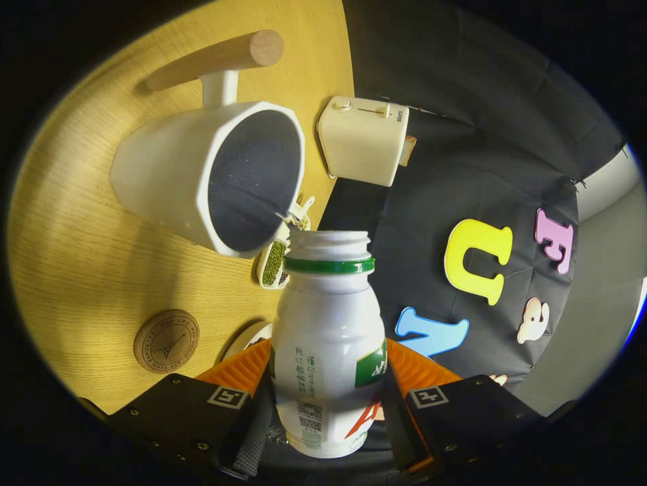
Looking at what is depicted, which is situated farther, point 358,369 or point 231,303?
point 231,303

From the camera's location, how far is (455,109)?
0.679 meters

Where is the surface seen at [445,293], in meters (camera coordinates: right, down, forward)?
(0.401, 0.186, 0.629)

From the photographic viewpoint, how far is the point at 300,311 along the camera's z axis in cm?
8.4

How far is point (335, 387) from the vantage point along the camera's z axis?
0.075 meters

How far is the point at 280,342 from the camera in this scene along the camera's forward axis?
85mm

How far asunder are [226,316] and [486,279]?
79.0 centimetres

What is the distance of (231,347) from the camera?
0.270 meters

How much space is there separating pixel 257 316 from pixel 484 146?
3.683ft

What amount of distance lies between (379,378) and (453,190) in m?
0.808

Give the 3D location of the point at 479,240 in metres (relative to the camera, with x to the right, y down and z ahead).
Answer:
(0.552, -0.016, 0.645)

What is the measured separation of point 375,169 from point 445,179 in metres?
0.460

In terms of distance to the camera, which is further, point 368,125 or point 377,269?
point 377,269

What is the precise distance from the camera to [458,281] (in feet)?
2.063

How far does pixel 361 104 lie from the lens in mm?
340

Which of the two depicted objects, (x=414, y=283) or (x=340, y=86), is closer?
(x=340, y=86)

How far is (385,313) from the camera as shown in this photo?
0.641 meters

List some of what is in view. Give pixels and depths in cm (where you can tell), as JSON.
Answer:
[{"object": "bottle", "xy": [329, 351], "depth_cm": 7.6}, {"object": "counter", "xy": [77, 256]}, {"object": "coaster", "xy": [166, 341], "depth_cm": 16.3}, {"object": "cup", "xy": [211, 179]}]
